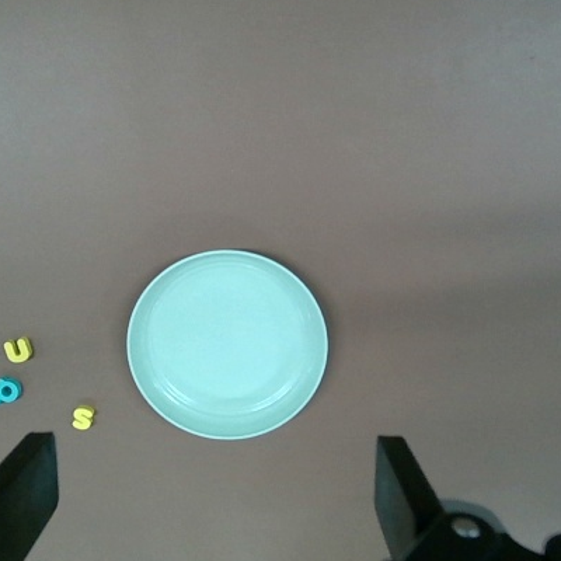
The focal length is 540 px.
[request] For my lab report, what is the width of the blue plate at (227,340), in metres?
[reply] 0.197 m.
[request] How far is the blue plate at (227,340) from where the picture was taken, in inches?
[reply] 21.8 in.
